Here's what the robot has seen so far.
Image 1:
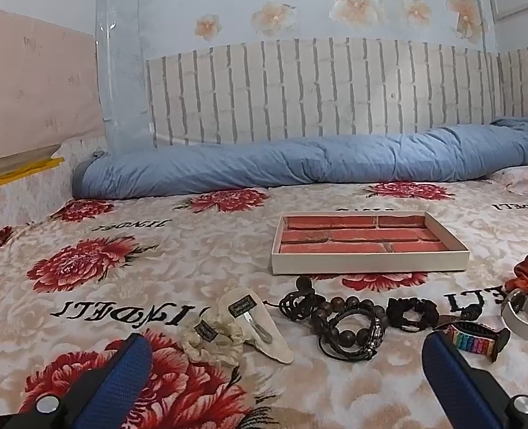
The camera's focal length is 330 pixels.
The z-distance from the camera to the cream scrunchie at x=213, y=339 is 34 cm.
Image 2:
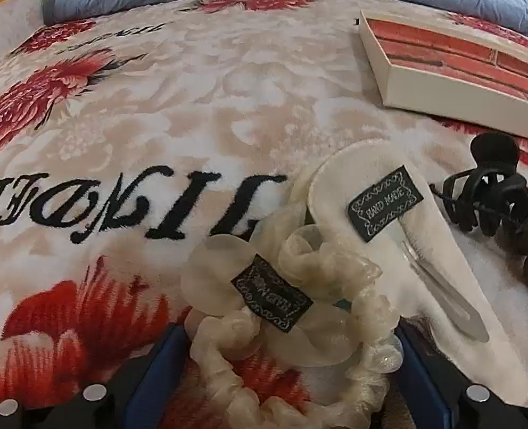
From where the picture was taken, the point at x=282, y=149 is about 20 cm away.
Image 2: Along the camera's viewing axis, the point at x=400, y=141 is 21 cm out.
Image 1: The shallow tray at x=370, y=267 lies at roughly 49 cm from the camera.
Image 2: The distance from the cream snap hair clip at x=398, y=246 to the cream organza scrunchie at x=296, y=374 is 6 cm.
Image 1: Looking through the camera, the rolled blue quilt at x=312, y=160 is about 114 cm away.
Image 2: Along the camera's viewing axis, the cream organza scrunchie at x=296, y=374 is 10 cm out.
